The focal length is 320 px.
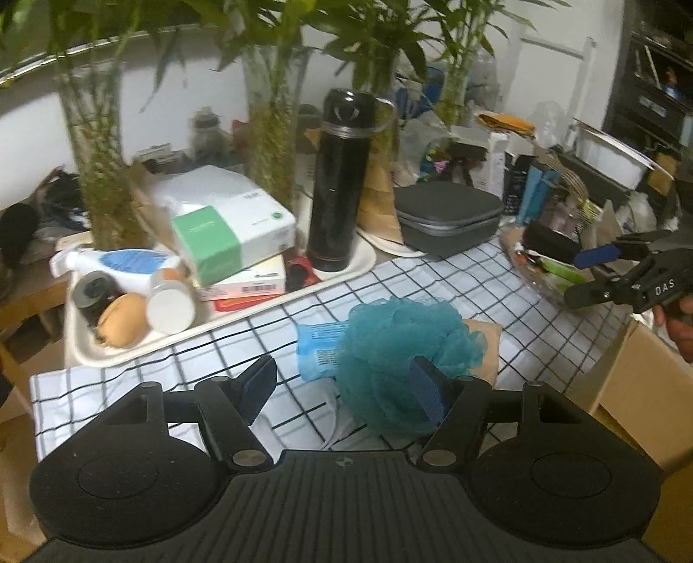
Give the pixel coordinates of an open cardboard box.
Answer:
(637,381)

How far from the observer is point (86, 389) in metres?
0.244

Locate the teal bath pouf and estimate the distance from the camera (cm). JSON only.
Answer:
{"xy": [403, 347], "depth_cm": 22.5}

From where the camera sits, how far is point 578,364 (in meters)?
0.355

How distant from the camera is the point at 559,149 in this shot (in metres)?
0.624

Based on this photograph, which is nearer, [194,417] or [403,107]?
[194,417]

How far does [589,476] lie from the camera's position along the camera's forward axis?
43mm

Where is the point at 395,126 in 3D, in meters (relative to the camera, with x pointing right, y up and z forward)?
(0.100, 0.312, 0.560)

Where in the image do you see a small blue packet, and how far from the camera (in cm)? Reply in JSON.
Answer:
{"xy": [318, 347], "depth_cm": 33.0}

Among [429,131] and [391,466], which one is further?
[429,131]

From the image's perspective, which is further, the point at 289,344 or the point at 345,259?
the point at 345,259

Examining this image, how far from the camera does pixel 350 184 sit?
1.240 ft

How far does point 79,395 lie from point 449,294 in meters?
0.482

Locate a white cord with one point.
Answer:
[337,428]

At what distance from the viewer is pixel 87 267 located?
33.3 cm

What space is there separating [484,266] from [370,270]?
20.3 cm

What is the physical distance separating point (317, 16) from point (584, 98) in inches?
44.00

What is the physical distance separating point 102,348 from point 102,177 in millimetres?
221

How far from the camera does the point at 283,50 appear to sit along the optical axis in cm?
33.0

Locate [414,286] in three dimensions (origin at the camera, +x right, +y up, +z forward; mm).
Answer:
(99, 3, 448)

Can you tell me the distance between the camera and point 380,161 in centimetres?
40.8
